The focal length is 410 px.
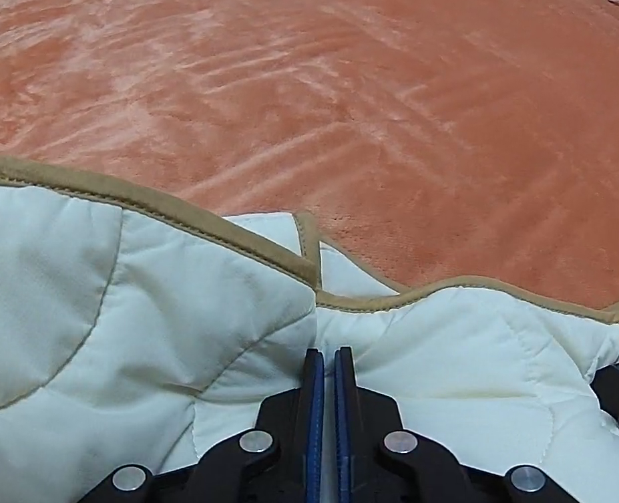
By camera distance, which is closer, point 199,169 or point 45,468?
point 45,468

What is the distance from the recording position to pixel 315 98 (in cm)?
20.5

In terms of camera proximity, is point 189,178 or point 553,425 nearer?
point 553,425

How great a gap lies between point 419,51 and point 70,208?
255 mm

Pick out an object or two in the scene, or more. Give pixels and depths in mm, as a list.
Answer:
- orange bed (294, 56): 233 mm

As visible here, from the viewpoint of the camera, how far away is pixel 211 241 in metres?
0.097

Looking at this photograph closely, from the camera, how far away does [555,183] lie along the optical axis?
0.614 feet

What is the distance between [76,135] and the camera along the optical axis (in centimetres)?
17.5

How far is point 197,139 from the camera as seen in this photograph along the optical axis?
6.98 inches

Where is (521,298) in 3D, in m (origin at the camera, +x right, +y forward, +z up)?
(0.075, 0.132, -0.017)

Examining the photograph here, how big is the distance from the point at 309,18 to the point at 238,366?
0.886ft

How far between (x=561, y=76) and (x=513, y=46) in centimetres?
5.1

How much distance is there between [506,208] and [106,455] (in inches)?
6.97

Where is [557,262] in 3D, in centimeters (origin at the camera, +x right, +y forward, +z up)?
(10.7, 15.5, -0.4)

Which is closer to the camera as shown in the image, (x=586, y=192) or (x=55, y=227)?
(x=55, y=227)

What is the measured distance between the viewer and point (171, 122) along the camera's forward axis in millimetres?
184

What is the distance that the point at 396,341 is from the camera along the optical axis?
0.396 feet

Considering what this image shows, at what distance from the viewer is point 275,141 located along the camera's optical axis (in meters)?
0.181
